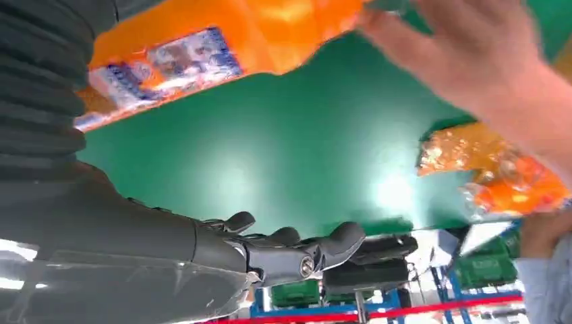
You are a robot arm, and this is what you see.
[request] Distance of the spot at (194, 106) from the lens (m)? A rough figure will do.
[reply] 0.32 meters.
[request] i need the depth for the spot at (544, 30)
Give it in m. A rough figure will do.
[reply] 0.27 meters.
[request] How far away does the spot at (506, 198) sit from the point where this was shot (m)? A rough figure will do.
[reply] 0.48 meters.
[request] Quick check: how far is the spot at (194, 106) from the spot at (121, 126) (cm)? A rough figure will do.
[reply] 10 centimeters.
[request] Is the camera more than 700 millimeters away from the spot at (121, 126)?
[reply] No.
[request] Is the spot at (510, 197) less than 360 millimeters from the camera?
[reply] No.
